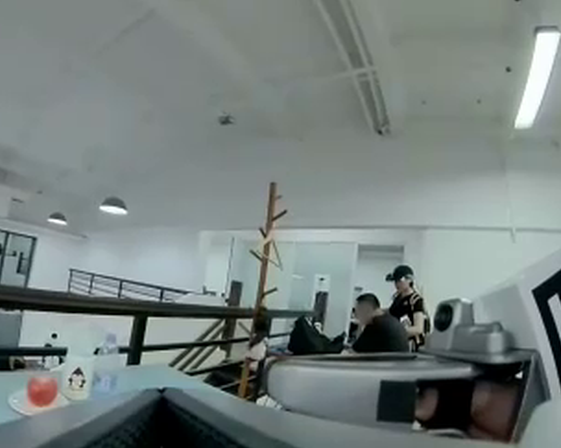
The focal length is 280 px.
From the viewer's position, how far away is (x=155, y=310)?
1.145 metres

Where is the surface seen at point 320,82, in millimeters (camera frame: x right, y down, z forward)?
(549, -1678, 3377)

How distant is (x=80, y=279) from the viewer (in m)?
4.464

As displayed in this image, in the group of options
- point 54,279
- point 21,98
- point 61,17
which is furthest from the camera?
point 54,279

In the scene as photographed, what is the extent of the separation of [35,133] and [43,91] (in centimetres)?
109.5

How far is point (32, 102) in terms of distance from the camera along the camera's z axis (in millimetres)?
2684

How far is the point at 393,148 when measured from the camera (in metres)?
3.911

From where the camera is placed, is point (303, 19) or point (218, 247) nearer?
point (303, 19)

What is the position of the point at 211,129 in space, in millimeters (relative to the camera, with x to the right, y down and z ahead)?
(-968, -1445, 4096)

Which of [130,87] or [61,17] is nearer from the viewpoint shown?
[61,17]

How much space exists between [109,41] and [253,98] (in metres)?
1.877

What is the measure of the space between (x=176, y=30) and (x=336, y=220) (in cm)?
291.1

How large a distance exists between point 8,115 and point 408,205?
5.598m

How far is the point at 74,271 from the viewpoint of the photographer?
446.3 cm

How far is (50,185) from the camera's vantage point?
4435 millimetres

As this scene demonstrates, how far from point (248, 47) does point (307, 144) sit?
1.799m

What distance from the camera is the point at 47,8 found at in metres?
1.713

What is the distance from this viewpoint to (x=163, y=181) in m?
4.733

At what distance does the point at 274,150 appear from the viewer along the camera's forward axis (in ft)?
14.595

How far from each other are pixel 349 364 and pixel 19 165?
6.198m

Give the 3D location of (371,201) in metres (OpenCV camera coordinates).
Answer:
(1.160, -0.283, 3.761)

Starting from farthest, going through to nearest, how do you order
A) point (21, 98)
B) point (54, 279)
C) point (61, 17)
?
point (54, 279) > point (21, 98) > point (61, 17)

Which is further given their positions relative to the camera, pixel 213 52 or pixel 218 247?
pixel 218 247
